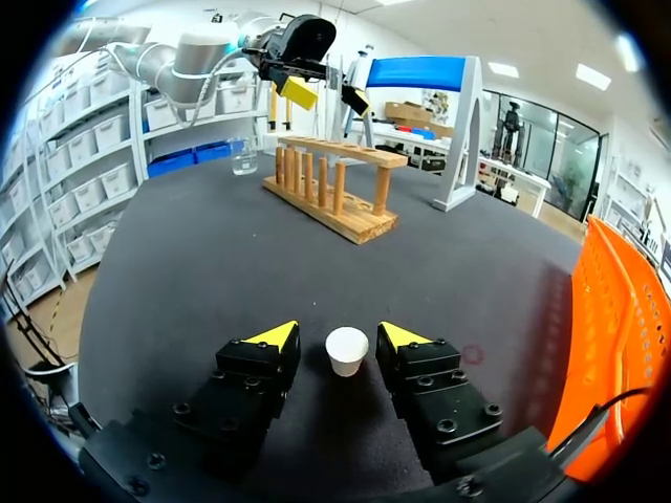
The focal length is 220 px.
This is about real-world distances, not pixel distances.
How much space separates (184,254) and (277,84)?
8.34 inches

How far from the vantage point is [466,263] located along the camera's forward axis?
0.662 ft

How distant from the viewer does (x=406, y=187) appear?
39.6 cm

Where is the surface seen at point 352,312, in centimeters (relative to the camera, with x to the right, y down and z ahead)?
(0.9, 4.8, 15.1)

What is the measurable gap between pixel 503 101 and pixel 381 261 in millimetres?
6272

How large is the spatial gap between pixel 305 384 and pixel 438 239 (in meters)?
0.208

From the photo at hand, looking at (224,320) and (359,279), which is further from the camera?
(359,279)

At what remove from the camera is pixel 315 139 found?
29.2cm

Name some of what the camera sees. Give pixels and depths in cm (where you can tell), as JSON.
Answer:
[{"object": "small white stopper", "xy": [346, 351], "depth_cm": 9.8}, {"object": "glass beaker", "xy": [242, 157]}]

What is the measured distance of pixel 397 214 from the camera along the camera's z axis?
29.1 cm

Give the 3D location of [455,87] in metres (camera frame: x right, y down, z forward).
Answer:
(0.188, -0.257, 0.256)

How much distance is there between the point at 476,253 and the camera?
219 millimetres

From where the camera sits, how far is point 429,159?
3084mm

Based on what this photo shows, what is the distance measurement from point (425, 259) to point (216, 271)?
19.8cm

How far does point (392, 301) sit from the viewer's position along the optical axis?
161mm

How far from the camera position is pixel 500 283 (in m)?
0.175

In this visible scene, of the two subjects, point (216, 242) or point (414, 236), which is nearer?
point (216, 242)

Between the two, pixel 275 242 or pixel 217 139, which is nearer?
pixel 275 242
